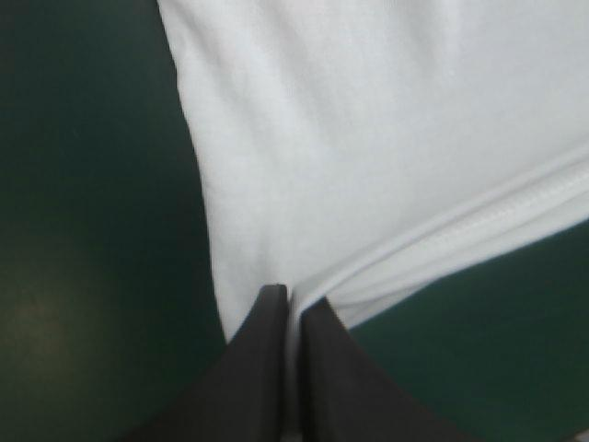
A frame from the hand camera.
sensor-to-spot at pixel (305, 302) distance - 105 mm
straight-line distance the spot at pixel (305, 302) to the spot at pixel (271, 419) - 43 mm
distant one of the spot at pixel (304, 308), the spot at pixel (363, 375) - The spot at pixel (304, 308)
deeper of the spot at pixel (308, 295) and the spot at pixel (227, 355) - The spot at pixel (308, 295)
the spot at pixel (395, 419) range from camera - 63 mm
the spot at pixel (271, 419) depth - 63 mm
